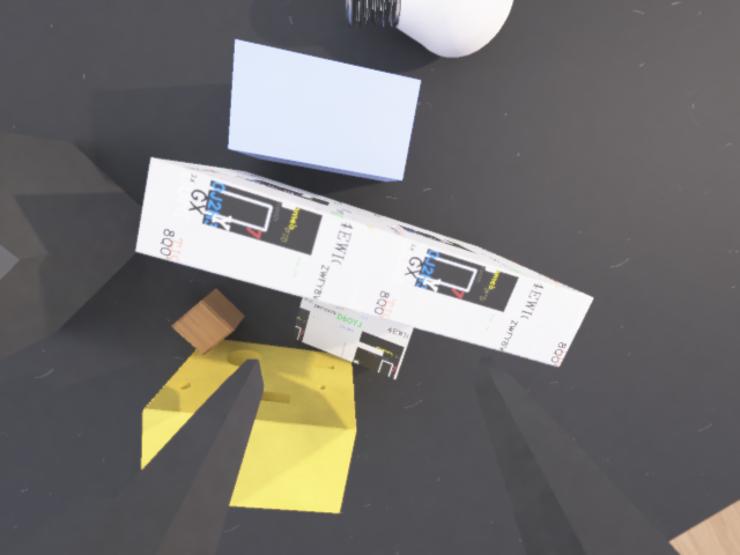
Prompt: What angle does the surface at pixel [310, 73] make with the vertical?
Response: 90°.

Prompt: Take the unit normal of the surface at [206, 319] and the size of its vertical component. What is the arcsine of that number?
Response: 90°.

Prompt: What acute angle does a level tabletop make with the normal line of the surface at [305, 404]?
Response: 0°.

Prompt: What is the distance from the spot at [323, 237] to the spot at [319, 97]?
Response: 8 cm.

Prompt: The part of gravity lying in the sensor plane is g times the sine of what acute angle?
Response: 16°.

